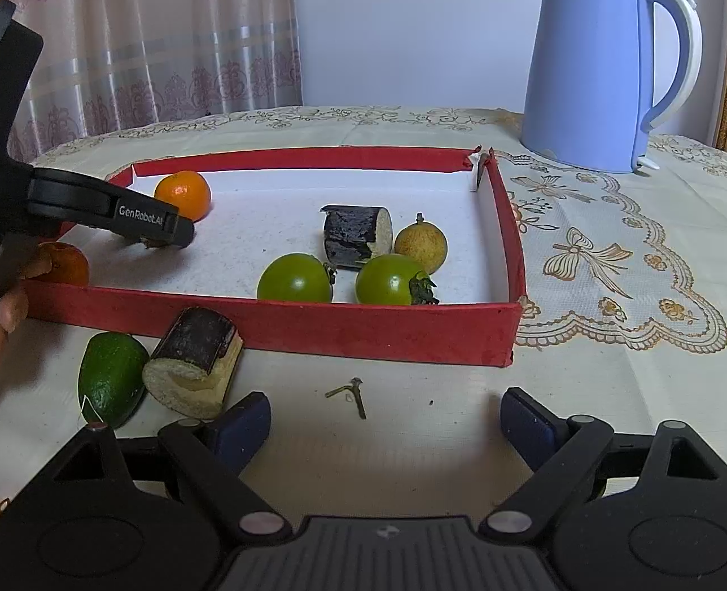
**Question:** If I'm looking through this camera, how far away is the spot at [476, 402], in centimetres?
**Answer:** 16cm

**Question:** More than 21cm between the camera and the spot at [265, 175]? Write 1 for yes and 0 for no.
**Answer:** 1

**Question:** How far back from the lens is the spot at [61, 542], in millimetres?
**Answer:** 43mm

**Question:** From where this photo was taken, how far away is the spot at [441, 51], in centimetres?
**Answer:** 98cm

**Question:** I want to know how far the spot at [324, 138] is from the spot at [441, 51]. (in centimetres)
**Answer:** 74cm

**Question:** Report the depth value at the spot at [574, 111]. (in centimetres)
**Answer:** 37cm

